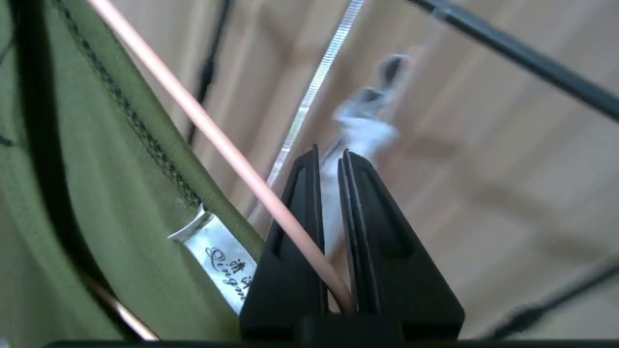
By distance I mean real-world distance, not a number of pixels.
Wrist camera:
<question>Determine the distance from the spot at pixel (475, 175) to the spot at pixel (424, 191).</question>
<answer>112 mm.</answer>
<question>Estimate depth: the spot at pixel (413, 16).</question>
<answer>552 mm.</answer>
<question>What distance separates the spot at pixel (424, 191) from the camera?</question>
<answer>715 mm.</answer>
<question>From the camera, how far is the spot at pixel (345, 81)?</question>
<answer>664 mm.</answer>
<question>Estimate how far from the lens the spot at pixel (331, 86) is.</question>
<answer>683 mm.</answer>
